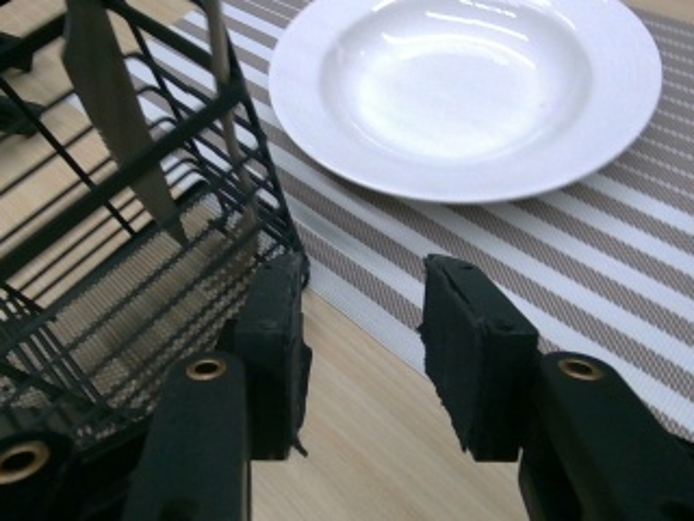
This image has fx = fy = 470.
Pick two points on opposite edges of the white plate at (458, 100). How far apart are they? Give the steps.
Actual span ≈ 19.4 cm
Opposite edges: (272, 102), (656, 102)
Apparent span = 656 − 272 = 384 px
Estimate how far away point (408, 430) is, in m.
0.20
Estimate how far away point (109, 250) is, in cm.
26.7
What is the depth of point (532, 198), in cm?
25.0
